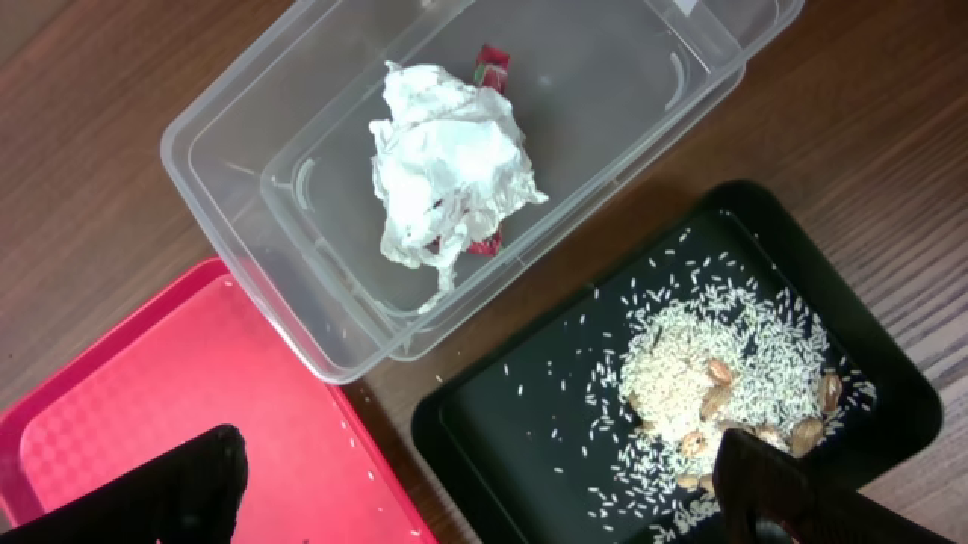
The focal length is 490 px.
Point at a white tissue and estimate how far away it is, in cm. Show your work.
Location: (451, 163)
Endpoints: (379, 197), (521, 143)
Apparent span = √((521 − 379)² + (197 − 143)²) = 152 px
Real span ≈ 10.0 cm
Distance from the camera = focal length × real span ÷ apparent span = 490 × 10.0 ÷ 152 = 32.2 cm
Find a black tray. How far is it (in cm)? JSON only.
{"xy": [489, 448], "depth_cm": 35.0}
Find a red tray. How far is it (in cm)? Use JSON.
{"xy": [192, 367], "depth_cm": 38.6}
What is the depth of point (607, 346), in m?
0.338
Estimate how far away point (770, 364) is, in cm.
32.2
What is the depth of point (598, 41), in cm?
34.7
